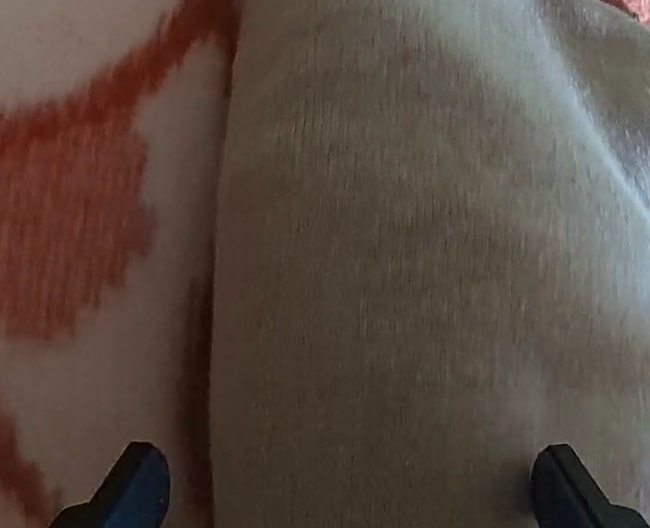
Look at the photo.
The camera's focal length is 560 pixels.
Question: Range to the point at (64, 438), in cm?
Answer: From where the picture was taken, the point at (64, 438) is about 13.6 cm away.

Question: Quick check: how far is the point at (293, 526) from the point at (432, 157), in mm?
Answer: The direct distance between the point at (293, 526) and the point at (432, 157) works out to 89 mm.

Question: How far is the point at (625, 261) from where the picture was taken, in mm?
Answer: The estimated depth of the point at (625, 261) from the camera is 142 mm.

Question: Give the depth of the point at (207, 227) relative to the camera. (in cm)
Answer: The distance between the lens and the point at (207, 227) is 16.5 cm.

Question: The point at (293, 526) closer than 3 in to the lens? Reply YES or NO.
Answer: NO

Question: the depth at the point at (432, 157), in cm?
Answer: The distance between the lens and the point at (432, 157) is 13.0 cm.

